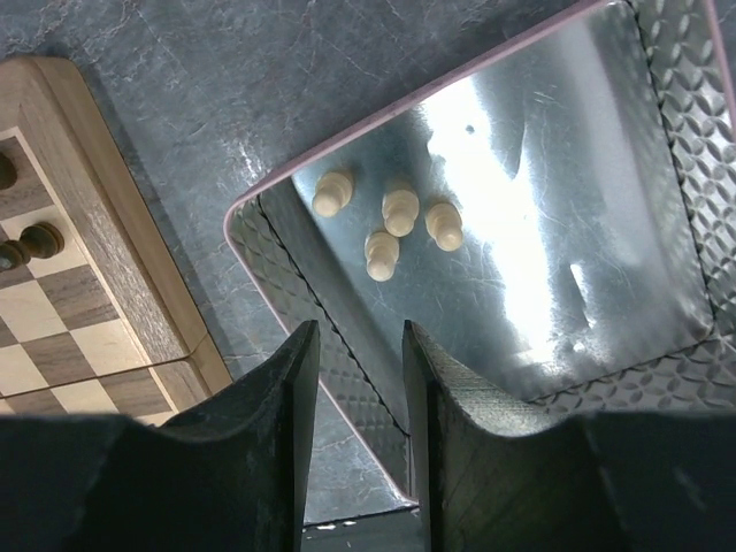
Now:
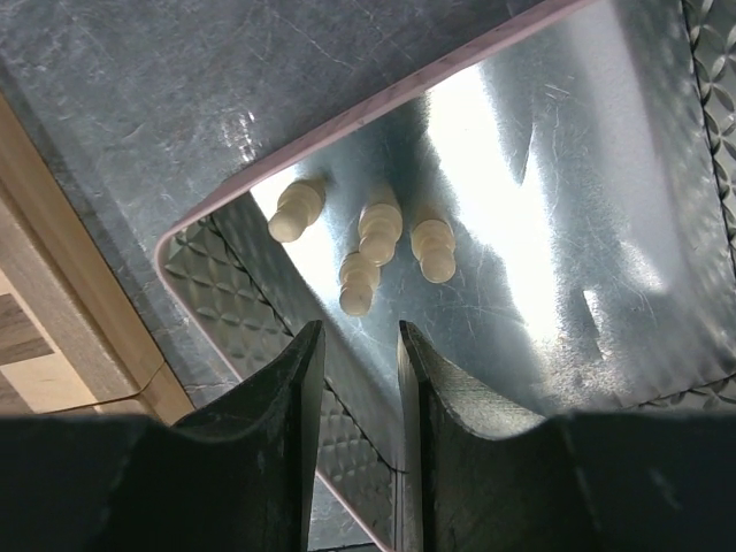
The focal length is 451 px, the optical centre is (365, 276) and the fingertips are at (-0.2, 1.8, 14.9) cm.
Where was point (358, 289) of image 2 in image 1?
[383, 256]
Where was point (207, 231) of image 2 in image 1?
[256, 212]
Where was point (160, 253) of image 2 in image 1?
[227, 221]
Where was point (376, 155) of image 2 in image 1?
[397, 149]
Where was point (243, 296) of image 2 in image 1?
[283, 267]
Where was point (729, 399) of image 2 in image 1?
[698, 361]
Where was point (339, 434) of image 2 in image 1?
[361, 394]
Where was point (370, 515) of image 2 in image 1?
[389, 466]
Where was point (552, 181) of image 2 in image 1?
[541, 170]
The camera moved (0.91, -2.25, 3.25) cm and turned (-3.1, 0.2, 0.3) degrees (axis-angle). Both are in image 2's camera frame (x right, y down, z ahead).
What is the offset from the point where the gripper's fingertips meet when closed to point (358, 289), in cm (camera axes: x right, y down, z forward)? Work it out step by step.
Same point in image 1: (383, 256)
Lens distortion: small
Without the rotation = (383, 256) rotated by (3.1, -0.2, -0.3) degrees = (381, 231)
Shift in y = 231 - 289 = -58 px
Pixels from centre = 231 - 276 = -45 px
Depth = (focal length * move down - pixels from centre * move ahead) / shift = (451 * (-2.25) - (-45) * 3.25) / (-58) = (-1014.75 - (-146.25)) / (-58) = -868.5 / (-58) = 15.0 cm
Right of the camera = (x - centre x) * depth / focal length = (358 - 365) * 15.0 / 451 = -0.2 cm
Down from the camera = (y - centre y) * depth / focal length = (289 - 276) * 15.0 / 451 = 0.4 cm
From the fingertips = (right, down, depth) - fingertips = (-0.2, 0.4, 15.0) - (-0.2, 1.8, 14.9) = (0.0, -1.4, 0.1) cm
Is that point where the fingertips would close? maybe
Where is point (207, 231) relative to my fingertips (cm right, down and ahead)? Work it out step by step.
Same point in image 1: (256, 212)
Lens distortion: small
Without the rotation = (256, 212) rotated by (3.1, -0.2, -0.3) degrees = (253, 187)
Shift in x = 253 - 207 = 46 px
Pixels from centre = 253 - 365 = -112 px
Depth = (focal length * move right - pixels from centre * move ahead) / shift = (451 * 0.91 - (-112) * 3.25) / 46 = (410.41 - (-364)) / 46 = 774.41 / 46 = 16.8 cm
Right of the camera = (x - centre x) * depth / focal length = (207 - 365) * 16.8 / 451 = -5.9 cm
Down from the camera = (y - centre y) * depth / focal length = (231 - 276) * 16.8 / 451 = -1.7 cm
From the fingertips = (right, down, depth) - fingertips = (-5.9, -1.7, 16.8) - (-0.2, 1.8, 14.9) = (-5.7, -3.5, 1.9) cm
Is that point where the fingertips would close? no
